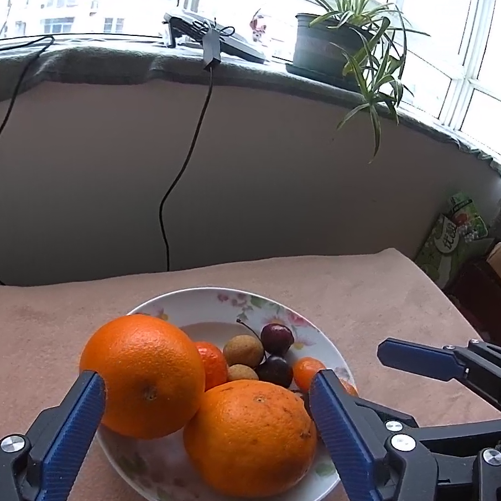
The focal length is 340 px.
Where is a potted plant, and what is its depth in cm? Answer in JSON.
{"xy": [354, 46], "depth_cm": 36.1}
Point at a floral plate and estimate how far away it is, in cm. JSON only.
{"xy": [157, 468], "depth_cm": 17.0}
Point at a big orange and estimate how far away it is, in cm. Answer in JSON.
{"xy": [151, 370], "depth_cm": 14.1}
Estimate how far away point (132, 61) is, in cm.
30.6
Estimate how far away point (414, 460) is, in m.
0.063
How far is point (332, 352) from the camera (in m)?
0.241
